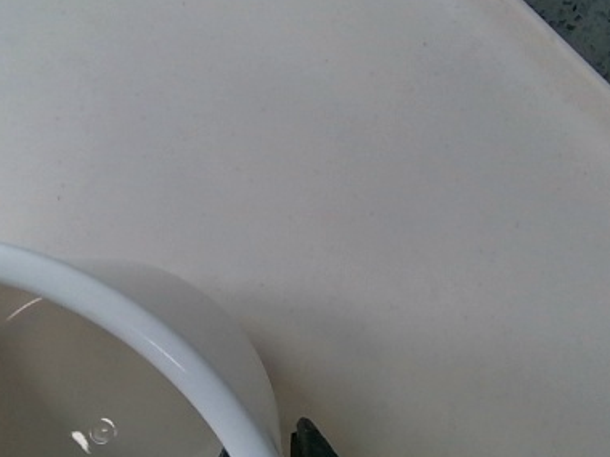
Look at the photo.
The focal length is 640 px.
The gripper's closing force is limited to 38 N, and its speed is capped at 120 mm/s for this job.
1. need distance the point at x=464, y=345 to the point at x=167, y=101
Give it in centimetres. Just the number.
10.7
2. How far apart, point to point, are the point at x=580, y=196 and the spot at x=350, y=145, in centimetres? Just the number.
6.8
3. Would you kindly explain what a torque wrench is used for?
A torque wrench is used to tighten a bolt or nut to a specific torque.
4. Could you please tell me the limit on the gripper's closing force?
The gripper's closing force is limited to 38 N.
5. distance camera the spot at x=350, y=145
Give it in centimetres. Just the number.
18.6
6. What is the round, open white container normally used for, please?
Holding food or drink
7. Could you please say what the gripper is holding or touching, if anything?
Possibly the white container's rim; contact is unclear
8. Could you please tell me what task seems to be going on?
The gripper seems to be positioned to handle a round white cup or bowl.
